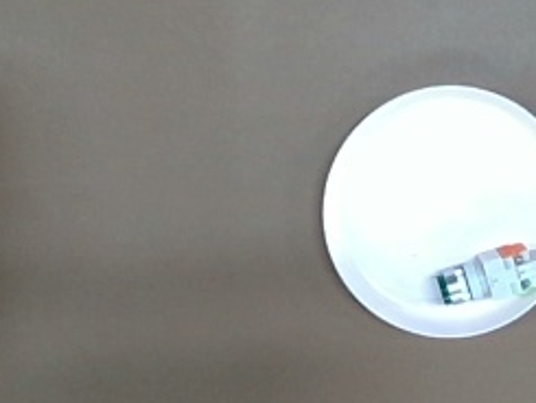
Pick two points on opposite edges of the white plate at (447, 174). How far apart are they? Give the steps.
True size ~ 18.4 cm
Edge pixels: (450, 86), (450, 336)
Size in the image = 336 - 86 = 250 px
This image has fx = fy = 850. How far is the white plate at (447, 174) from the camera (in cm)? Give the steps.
Distance = focal length * true size / size in the image = 850 * 18.4 / 250 = 62.6 cm
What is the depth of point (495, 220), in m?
0.628
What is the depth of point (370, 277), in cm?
63.3
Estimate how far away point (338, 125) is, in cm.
63.1
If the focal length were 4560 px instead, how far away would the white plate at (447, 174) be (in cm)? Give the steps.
Distance = focal length * true size / size in the image = 4560 * 18.4 / 250 = 335.6 cm
